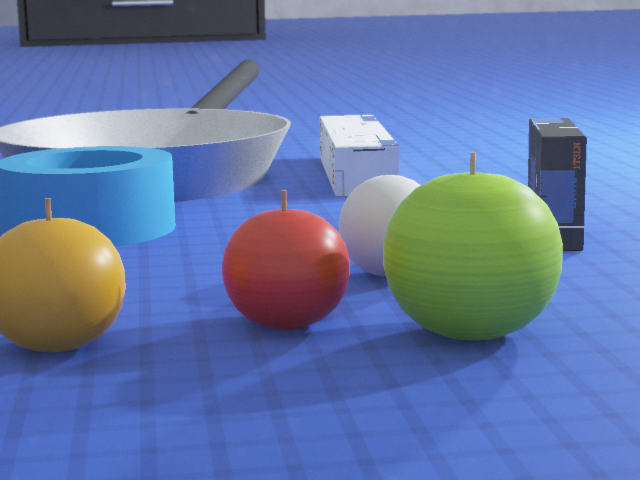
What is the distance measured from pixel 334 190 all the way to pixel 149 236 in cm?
18.8

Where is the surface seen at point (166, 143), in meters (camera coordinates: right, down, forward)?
(-0.137, -0.086, 1.085)

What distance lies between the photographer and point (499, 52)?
2.241m

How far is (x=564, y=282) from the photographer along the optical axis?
0.661 meters

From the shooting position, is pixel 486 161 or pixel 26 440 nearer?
pixel 26 440

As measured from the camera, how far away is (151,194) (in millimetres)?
778

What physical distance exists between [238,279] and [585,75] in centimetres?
131.7

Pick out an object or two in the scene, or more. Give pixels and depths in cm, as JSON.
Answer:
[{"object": "pan", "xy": [173, 128], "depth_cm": 108.9}]

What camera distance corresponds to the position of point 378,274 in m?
0.668

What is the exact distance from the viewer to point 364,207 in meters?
0.653

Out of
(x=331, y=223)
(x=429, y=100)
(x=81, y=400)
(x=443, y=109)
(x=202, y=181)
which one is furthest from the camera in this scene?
(x=429, y=100)

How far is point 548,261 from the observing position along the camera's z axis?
1.763 feet

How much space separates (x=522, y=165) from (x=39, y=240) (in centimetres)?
58.0

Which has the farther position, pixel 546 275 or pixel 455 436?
pixel 546 275

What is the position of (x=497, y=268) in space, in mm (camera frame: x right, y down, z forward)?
(77, 12, 524)

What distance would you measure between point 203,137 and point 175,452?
2.169 ft

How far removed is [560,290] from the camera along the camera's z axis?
645mm

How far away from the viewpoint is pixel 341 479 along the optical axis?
16.39 inches
